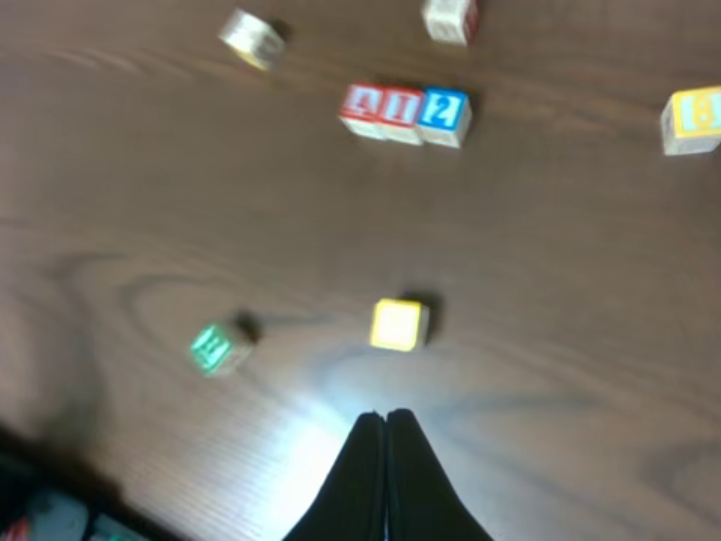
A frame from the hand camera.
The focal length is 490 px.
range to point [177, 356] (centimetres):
42.6
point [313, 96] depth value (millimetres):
424
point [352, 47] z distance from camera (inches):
16.5
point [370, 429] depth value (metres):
0.085
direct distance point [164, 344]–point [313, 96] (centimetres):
25.3
